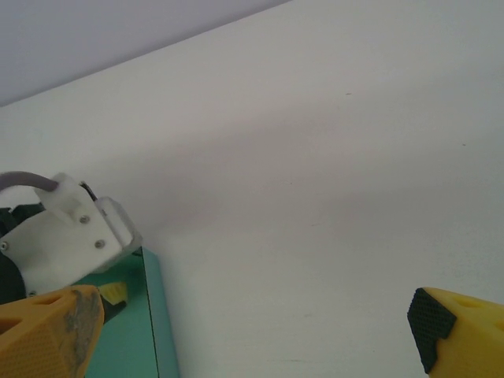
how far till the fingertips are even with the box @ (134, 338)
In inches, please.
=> 5.2 inches
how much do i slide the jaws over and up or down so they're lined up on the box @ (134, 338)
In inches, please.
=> left: 4.6 inches, down: 7.3 inches
